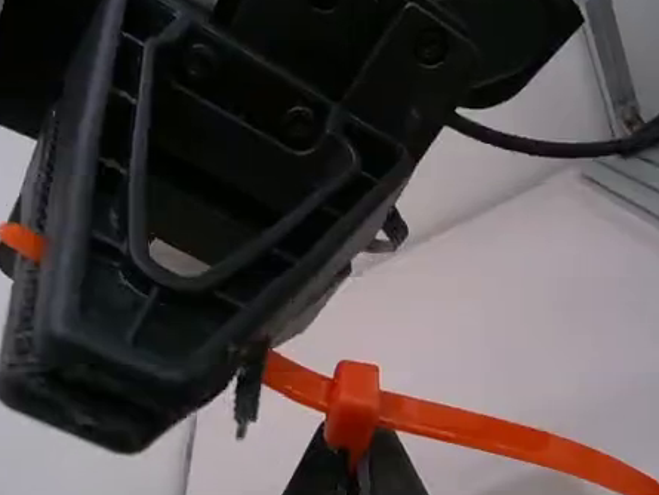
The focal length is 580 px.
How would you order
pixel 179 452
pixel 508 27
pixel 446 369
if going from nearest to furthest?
1. pixel 508 27
2. pixel 446 369
3. pixel 179 452

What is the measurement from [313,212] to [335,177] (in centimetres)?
1.5

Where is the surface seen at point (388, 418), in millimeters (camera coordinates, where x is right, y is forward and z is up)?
(9, 84, -25)

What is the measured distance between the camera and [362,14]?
12.5 cm

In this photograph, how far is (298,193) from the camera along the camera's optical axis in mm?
109

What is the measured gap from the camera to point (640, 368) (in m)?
0.542

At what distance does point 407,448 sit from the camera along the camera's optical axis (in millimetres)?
601

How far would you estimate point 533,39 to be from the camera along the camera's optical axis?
0.202 meters

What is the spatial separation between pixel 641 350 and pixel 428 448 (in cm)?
23.3

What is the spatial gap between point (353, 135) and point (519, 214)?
2.713 ft

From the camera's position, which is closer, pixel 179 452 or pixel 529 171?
pixel 179 452

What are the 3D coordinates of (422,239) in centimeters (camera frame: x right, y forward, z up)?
(15.4, 95.0, 1.4)

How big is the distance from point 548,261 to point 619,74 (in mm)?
318

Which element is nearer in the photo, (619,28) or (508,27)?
(508,27)

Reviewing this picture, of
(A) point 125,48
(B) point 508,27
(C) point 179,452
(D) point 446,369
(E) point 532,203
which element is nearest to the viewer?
(A) point 125,48

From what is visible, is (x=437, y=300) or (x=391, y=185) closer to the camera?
(x=391, y=185)

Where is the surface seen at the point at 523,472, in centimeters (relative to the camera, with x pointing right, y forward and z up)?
(16.1, 47.5, -18.6)

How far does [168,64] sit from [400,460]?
0.074 meters

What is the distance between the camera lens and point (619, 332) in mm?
591

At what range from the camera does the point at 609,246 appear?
2.342 feet

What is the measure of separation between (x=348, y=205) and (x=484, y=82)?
12.7 cm

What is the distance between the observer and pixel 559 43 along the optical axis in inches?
8.48

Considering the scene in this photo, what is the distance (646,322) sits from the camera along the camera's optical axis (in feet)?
1.923
